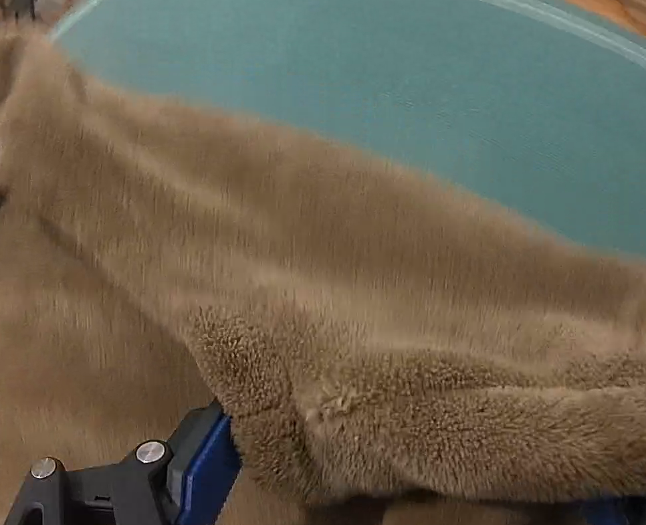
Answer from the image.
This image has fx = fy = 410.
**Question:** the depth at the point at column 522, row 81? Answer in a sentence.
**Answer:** From where the picture was taken, the point at column 522, row 81 is about 0.203 meters away.

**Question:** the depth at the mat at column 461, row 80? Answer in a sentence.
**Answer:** From where the picture was taken, the mat at column 461, row 80 is about 0.207 meters away.

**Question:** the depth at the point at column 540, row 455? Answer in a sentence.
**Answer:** From where the picture was taken, the point at column 540, row 455 is about 0.064 meters away.

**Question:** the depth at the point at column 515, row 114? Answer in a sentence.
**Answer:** From where the picture was taken, the point at column 515, row 114 is about 0.191 meters away.

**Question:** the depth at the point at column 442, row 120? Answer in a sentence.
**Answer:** From where the picture was taken, the point at column 442, row 120 is about 0.192 meters away.

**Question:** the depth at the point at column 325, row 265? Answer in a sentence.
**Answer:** From where the picture was taken, the point at column 325, row 265 is about 0.128 meters away.

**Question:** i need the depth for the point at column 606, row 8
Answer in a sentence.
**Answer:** The point at column 606, row 8 appears at a camera distance of 0.250 meters.

